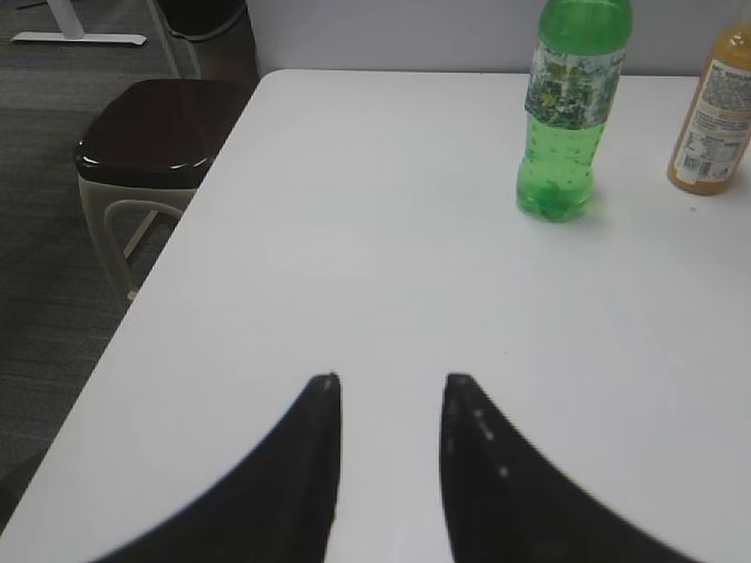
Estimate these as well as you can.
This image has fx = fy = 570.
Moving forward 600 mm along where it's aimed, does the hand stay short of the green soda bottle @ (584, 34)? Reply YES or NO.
NO
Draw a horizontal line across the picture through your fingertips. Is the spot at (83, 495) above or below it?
Below
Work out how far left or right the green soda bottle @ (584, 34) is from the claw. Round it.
Right: 13 cm
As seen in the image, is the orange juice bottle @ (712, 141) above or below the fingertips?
Above
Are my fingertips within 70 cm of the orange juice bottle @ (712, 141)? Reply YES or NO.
YES
